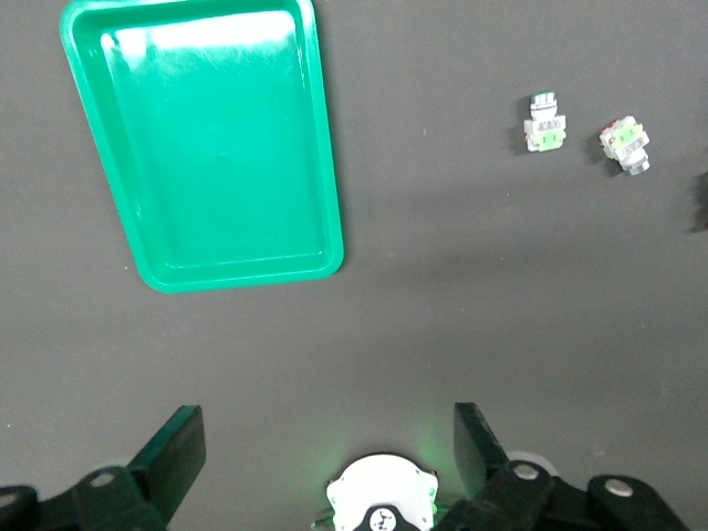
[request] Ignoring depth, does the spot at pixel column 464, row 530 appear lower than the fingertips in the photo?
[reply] yes
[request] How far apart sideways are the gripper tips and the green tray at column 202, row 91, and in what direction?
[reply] 166 mm to the left
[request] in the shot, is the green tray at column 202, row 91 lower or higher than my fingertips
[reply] higher
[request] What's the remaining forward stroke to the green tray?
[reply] about 343 mm
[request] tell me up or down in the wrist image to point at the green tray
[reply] up
